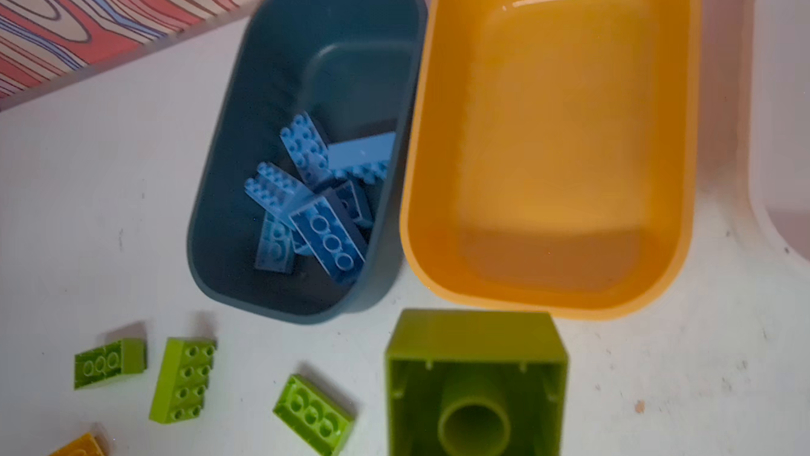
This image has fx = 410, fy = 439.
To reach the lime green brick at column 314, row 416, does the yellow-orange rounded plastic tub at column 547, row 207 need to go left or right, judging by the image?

Left.

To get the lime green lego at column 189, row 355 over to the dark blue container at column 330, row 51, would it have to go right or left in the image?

Right.

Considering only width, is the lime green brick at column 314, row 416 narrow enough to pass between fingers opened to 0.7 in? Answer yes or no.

No.

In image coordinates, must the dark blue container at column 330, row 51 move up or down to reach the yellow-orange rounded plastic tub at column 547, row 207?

Down.

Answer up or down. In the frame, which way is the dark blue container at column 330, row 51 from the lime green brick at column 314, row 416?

Up.

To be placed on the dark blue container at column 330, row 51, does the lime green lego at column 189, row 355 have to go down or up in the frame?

Up.

